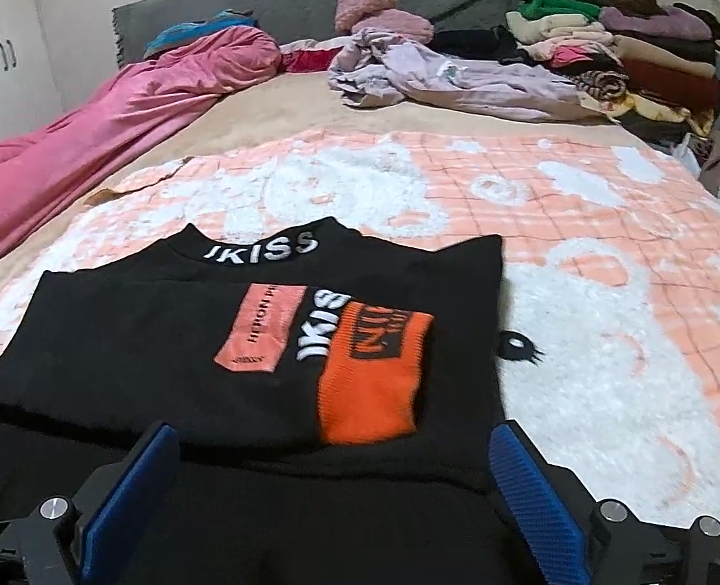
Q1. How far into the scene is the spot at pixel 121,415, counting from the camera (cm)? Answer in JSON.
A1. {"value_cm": 18.4}

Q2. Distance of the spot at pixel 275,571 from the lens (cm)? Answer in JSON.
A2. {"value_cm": 13.4}

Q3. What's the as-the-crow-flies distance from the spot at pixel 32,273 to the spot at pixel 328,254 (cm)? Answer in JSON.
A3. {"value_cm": 39.5}

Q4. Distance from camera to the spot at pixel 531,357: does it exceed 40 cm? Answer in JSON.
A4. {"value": false}

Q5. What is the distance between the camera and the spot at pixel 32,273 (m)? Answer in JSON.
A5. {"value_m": 0.382}

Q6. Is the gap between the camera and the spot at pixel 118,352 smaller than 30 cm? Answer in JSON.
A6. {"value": true}

